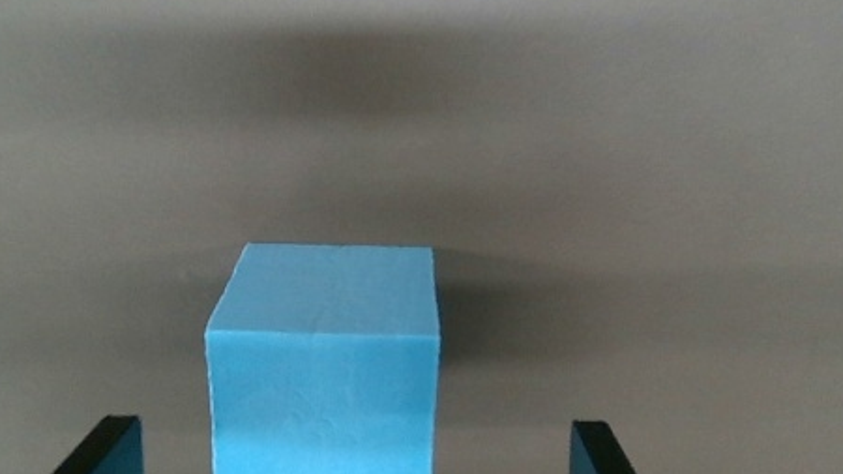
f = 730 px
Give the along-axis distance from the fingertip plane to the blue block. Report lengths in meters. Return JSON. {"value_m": 0.027}
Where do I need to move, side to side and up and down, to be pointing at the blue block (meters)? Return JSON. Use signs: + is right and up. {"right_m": -0.012, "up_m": 0.013}
